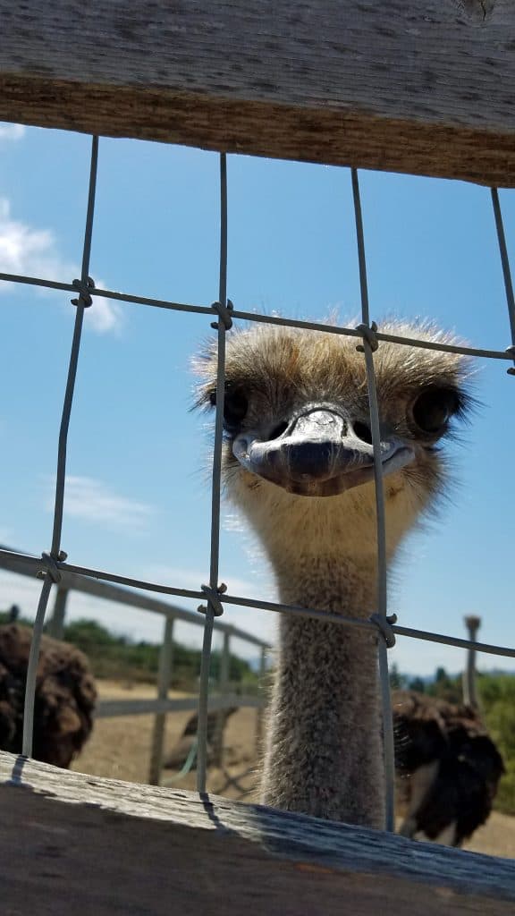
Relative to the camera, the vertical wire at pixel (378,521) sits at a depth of 79.2cm.
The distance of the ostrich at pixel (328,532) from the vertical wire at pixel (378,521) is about 40.4cm.
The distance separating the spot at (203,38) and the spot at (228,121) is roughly 4.8cm.
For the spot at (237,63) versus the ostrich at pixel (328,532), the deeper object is the ostrich at pixel (328,532).
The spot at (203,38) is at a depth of 79.1cm.
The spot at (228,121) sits 80.0cm from the camera.
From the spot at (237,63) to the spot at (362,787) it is 55.7cm.
